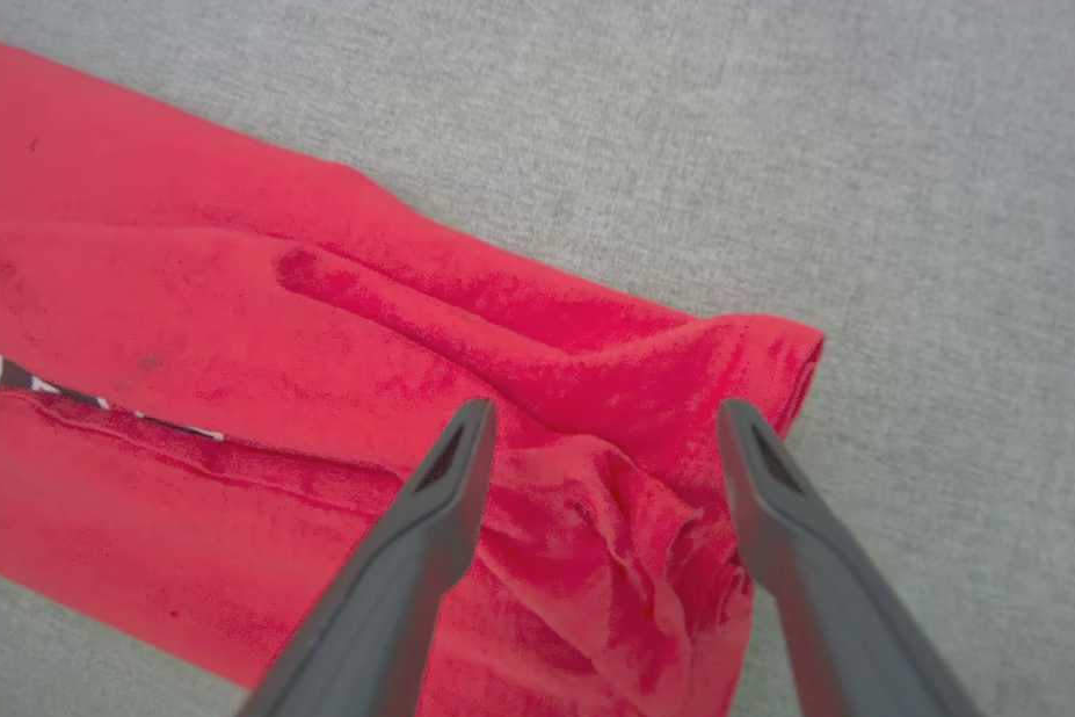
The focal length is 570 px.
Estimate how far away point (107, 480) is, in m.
0.148
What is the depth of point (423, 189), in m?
0.163
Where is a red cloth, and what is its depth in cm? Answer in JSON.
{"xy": [180, 266], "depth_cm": 15.0}
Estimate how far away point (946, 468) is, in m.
0.143
